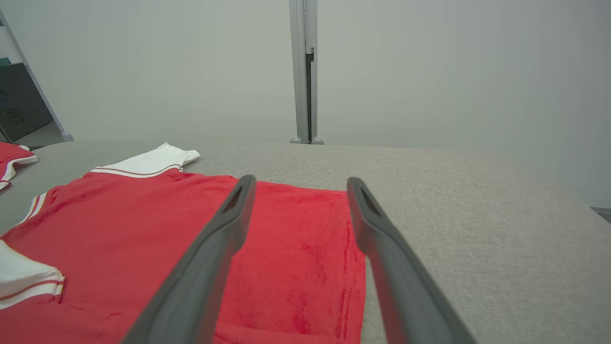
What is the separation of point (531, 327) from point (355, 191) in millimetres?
198

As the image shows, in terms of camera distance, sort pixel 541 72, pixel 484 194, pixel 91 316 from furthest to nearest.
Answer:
pixel 541 72 → pixel 484 194 → pixel 91 316

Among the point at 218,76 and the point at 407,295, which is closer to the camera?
the point at 407,295

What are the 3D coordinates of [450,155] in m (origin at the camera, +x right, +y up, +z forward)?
(0.252, 0.024, 0.396)

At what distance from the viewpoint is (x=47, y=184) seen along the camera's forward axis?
348 millimetres

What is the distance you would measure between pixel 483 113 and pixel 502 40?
17.8 cm

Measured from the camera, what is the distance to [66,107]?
84.2cm

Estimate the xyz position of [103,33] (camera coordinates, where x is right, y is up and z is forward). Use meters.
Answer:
(-0.604, 0.408, 0.670)

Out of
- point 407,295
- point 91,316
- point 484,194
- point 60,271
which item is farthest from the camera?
point 484,194

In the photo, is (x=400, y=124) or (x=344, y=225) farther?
(x=400, y=124)

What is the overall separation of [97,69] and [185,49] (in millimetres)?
349

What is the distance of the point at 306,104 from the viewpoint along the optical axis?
0.69 meters

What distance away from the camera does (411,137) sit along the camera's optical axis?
691 millimetres

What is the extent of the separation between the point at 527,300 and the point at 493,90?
1.953ft

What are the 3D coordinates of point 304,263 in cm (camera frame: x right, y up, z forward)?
(0.0, -8.5, 20.8)

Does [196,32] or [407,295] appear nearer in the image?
[407,295]

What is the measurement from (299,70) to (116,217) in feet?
1.78

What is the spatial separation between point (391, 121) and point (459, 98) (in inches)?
7.14

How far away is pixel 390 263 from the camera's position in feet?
0.22

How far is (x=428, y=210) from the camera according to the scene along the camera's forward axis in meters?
0.27

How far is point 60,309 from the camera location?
0.18 metres

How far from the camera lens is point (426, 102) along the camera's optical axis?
629mm

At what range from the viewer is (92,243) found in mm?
240
